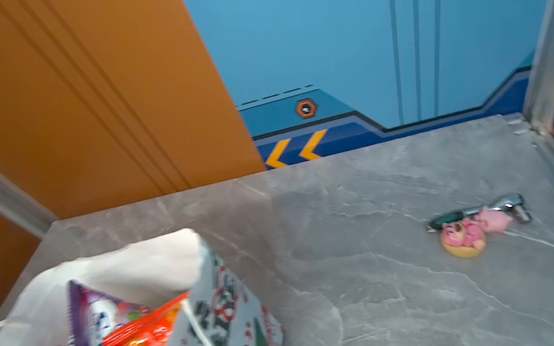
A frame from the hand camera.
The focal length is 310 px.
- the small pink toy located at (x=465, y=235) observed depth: 42 cm
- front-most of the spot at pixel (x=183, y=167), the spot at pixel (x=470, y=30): the spot at pixel (x=470, y=30)
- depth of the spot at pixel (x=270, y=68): 60 cm
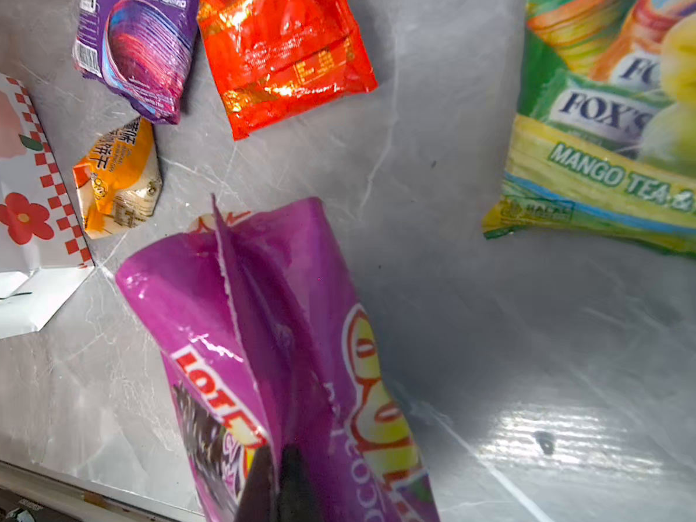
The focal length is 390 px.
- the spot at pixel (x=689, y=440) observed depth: 16 cm
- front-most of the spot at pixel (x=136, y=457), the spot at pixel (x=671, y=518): the spot at pixel (x=671, y=518)
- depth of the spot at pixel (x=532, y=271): 18 cm
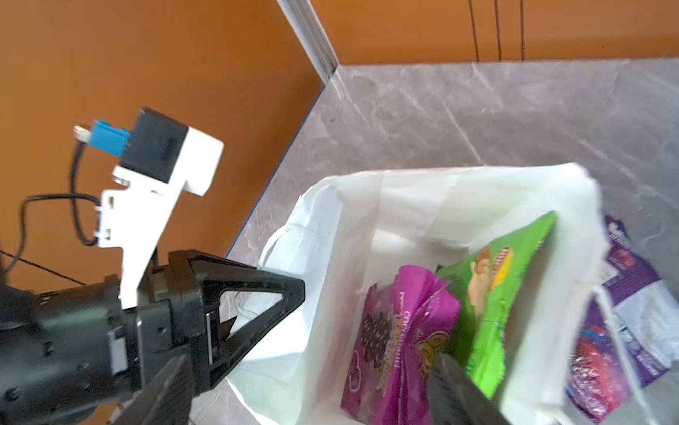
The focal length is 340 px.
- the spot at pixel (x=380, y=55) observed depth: 74 cm
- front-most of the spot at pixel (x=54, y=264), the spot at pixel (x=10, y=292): the spot at pixel (x=10, y=292)
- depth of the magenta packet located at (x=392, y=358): 30 cm
